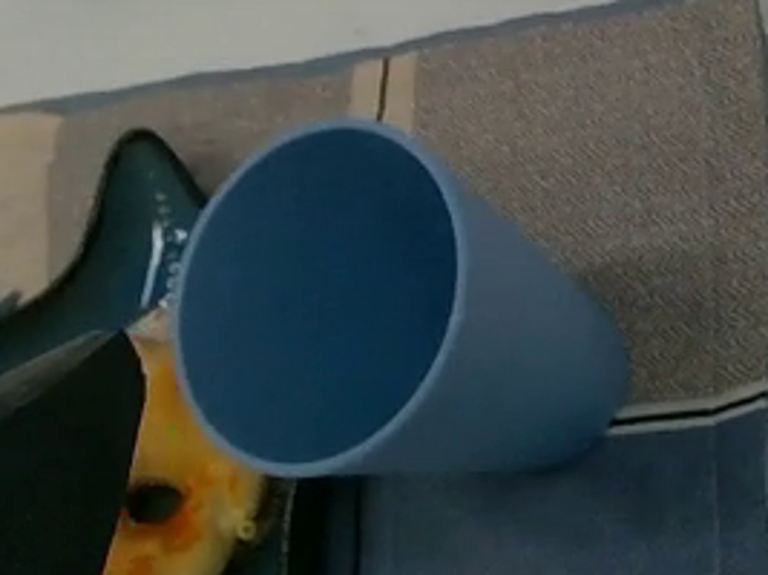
Prompt: is the blue cup thinner than 6.5 centimetres across
(yes/no)
Response: No.

Prompt: Say the depth of the blue cup. No need to be exact. Don't use digits.
Response: Thirty-four centimetres.

